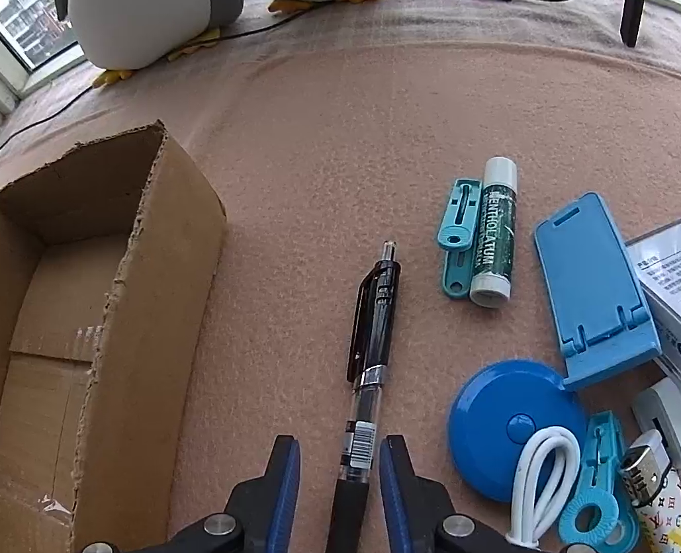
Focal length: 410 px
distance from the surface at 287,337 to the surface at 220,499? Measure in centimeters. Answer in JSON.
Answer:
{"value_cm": 7.2}
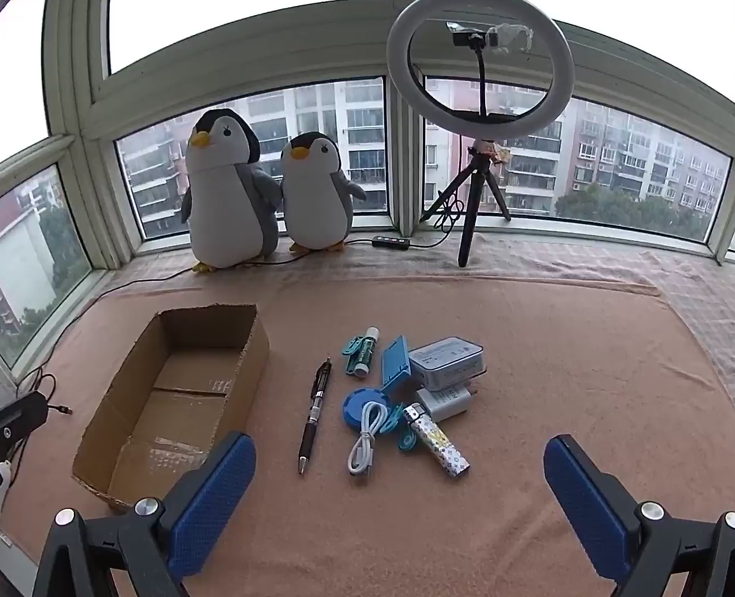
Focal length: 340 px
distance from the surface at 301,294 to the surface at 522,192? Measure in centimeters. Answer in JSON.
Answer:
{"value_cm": 50.0}
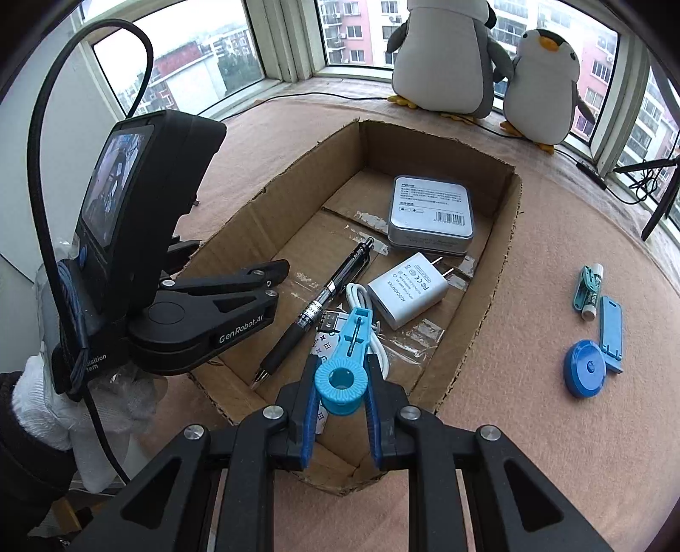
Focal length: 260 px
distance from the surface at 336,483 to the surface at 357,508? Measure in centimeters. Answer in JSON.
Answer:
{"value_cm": 6.3}
